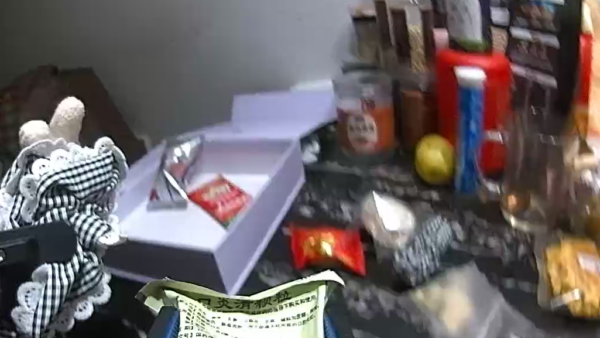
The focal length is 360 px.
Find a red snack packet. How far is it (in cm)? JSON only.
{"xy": [326, 248], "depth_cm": 31.6}
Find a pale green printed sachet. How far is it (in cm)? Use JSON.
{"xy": [252, 336], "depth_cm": 11.7}
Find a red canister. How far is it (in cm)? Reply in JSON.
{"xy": [497, 86], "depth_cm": 32.6}
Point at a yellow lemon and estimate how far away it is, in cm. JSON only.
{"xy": [434, 157], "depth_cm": 37.7}
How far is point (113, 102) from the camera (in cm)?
107.3
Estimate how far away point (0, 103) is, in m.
0.76
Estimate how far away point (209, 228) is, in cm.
41.9
